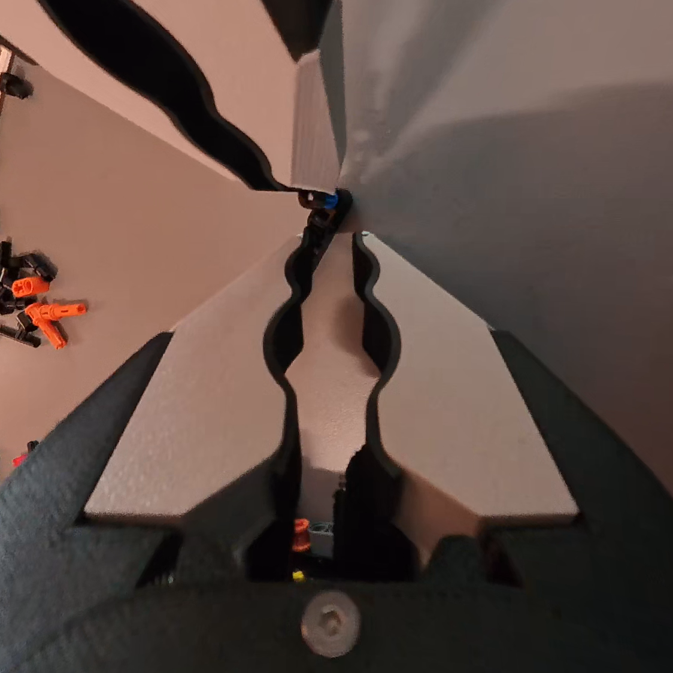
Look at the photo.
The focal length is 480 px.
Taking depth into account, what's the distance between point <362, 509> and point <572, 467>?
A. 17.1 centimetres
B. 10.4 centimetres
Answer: B.
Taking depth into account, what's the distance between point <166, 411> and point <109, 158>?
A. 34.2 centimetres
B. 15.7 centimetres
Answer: B.
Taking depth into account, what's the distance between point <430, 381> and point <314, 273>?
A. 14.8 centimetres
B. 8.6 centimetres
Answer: B.
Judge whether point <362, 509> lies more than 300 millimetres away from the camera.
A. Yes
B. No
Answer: B.
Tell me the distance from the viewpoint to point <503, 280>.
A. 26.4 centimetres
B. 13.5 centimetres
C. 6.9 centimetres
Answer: B.
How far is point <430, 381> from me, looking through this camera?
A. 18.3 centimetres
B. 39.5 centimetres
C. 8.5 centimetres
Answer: C.
